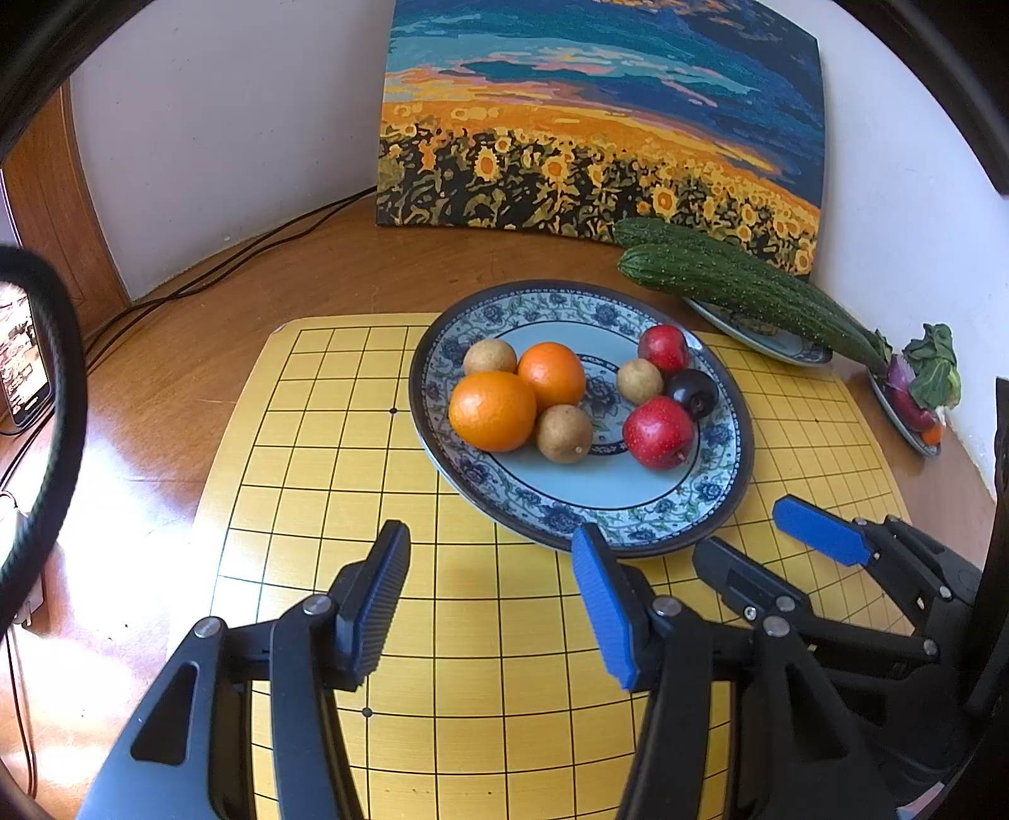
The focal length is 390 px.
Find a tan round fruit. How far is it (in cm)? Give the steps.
Pixel: (562, 428)
Endpoints: (559, 463), (568, 405)
Size in pixels = sqrt((568 - 559)^2 + (463 - 405)^2) = 59 px
True size: about 2.3 cm
Distance from the camera = focal length * true size / size in pixels = 390 * 2.3 / 59 = 15.2 cm
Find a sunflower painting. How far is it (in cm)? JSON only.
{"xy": [569, 118], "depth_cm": 25.9}
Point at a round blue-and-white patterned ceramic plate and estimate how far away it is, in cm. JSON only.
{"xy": [646, 511], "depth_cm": 14.9}
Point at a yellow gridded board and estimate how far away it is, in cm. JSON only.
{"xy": [499, 713], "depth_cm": 10.5}
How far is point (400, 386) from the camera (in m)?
0.192
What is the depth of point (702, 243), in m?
0.236
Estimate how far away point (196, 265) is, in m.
0.297
